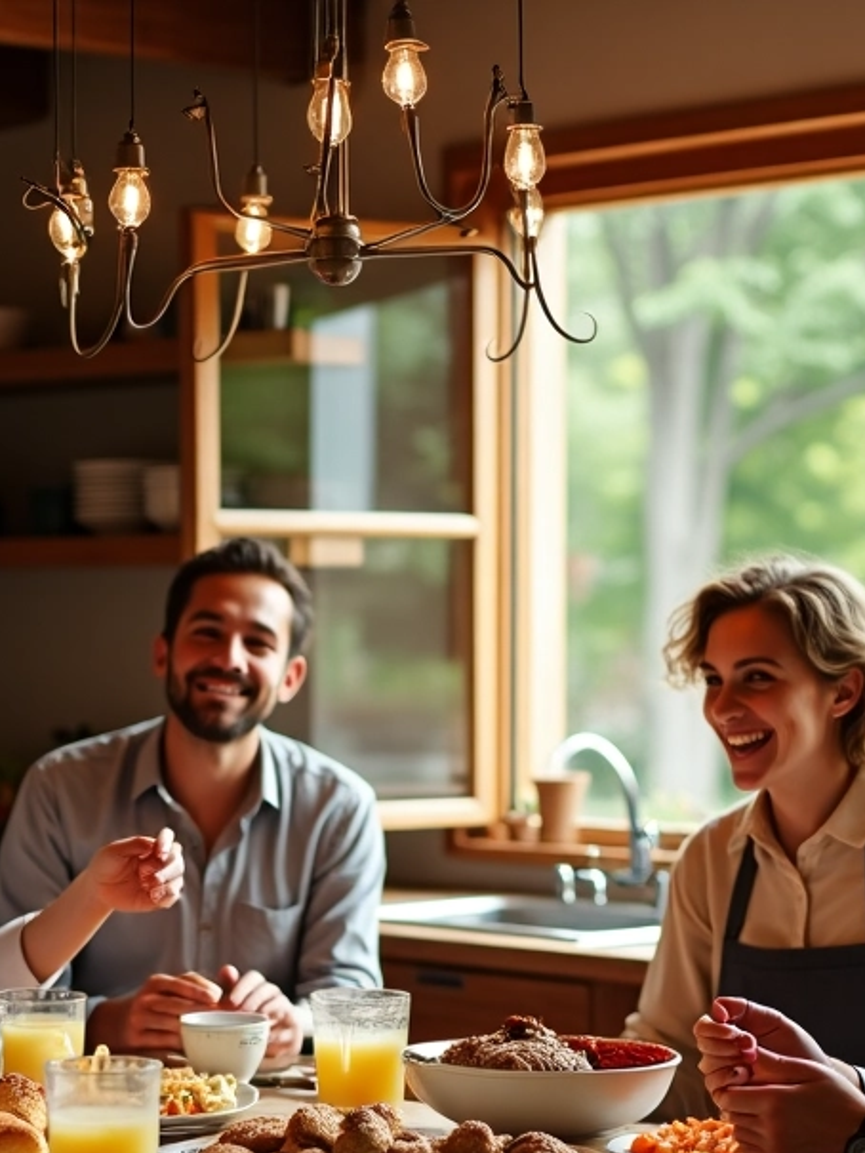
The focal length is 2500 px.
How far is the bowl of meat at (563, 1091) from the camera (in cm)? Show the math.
Edge pixels: (409, 1079), (672, 1080)
True size ≈ 26.2 cm
Size in the image = sqrt((672 - 409)^2 + (1080 - 1079)^2) = 263 px
Distance = focal length * true size / size in the image = 2500 * 26.2 / 263 = 249.0 cm
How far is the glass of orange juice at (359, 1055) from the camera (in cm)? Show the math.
Edge pixels: (349, 988), (349, 1108)
True size ≈ 12.7 cm
Size in the image = 1108 - 988 = 120 px
Distance = focal length * true size / size in the image = 2500 * 12.7 / 120 = 264.6 cm
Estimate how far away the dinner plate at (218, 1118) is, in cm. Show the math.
Edge pixels: (159, 1136), (260, 1095)
True size ≈ 11.1 cm
Size in the image = sqrt((260 - 159)^2 + (1136 - 1095)^2) = 109 px
Distance = focal length * true size / size in the image = 2500 * 11.1 / 109 = 254.6 cm
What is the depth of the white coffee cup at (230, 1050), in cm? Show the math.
Edge pixels: (180, 1031), (269, 1031)
True size ≈ 10.0 cm
Size in the image = 269 - 180 = 89 px
Distance = focal length * true size / size in the image = 2500 * 10.0 / 89 = 280.9 cm
